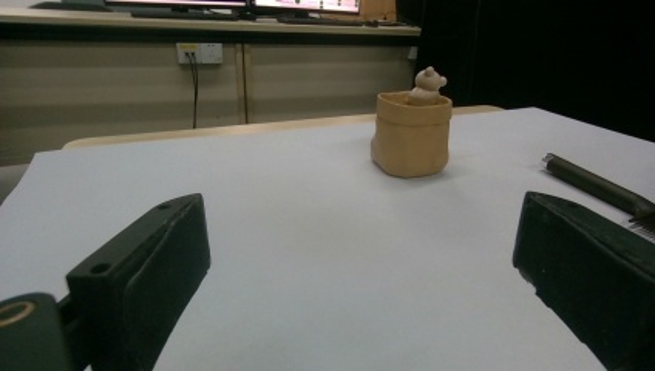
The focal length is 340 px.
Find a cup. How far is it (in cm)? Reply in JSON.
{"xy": [411, 133], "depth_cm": 32.9}
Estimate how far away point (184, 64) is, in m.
1.33
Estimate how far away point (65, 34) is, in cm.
111.9
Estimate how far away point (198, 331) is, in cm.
18.1
